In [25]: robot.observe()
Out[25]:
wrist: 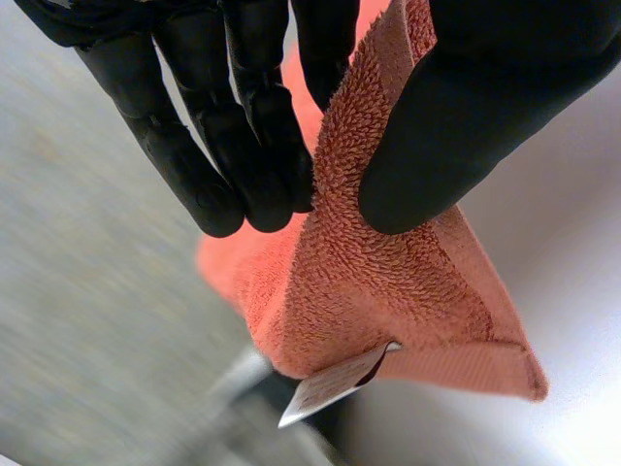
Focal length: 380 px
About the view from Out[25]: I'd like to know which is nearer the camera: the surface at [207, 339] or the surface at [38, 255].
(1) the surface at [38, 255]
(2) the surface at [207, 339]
1
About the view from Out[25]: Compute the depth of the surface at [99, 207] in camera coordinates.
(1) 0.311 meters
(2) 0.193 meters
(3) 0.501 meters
3
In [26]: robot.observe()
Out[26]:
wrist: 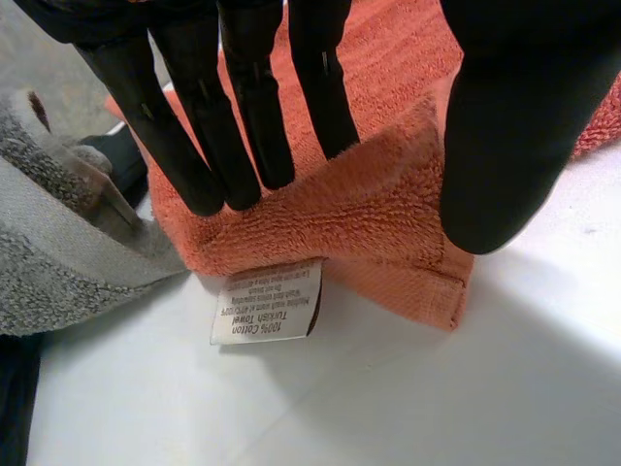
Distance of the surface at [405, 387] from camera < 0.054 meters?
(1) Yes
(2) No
2
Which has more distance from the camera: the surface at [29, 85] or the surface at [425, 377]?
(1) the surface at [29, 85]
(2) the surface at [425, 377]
1
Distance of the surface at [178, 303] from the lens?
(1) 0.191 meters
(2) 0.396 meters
1
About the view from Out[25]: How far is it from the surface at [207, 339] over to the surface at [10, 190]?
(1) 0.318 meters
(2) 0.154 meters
1
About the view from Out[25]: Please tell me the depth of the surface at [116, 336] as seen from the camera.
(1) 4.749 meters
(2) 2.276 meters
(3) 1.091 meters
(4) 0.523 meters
4
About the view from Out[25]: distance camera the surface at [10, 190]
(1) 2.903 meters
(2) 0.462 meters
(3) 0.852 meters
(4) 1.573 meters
2
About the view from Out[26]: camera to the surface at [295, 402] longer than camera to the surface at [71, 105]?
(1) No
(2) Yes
1
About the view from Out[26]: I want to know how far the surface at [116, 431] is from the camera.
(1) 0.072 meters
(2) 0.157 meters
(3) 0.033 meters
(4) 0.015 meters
2
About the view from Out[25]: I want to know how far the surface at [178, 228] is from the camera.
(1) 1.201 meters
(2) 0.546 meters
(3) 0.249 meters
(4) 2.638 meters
2
